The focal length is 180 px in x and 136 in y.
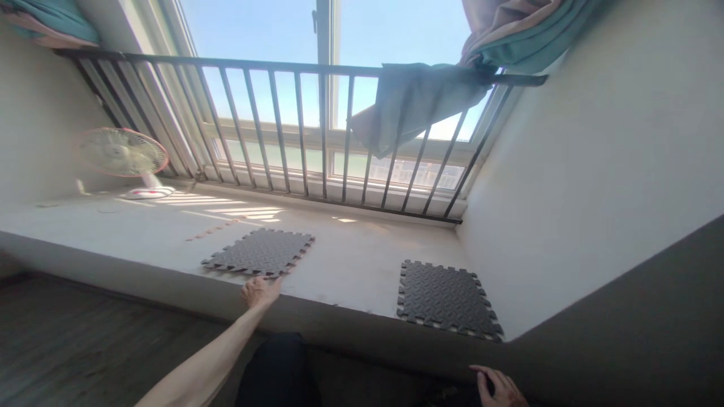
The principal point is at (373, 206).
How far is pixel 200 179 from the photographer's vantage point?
1.214 m

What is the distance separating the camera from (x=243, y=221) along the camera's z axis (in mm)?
969

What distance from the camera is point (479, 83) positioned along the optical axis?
66.9cm

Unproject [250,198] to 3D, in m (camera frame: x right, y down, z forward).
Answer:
(-0.871, -0.072, 1.240)

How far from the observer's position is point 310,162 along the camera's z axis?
2.822 metres

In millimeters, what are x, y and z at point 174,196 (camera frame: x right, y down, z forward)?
(-1370, -94, 1202)

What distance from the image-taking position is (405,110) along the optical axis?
0.740 metres

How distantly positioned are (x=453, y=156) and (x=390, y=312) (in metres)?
0.976

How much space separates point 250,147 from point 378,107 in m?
2.082

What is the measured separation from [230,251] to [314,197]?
55.9 centimetres

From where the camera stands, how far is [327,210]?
3.788 feet

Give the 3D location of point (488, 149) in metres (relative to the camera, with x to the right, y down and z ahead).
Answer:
(0.561, -0.366, 0.851)

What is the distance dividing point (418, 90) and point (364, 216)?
2.746 feet

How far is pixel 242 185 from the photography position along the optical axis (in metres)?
1.164

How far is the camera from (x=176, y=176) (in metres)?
1.261

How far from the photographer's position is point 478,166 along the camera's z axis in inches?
36.13

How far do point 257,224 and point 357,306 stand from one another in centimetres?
74.8
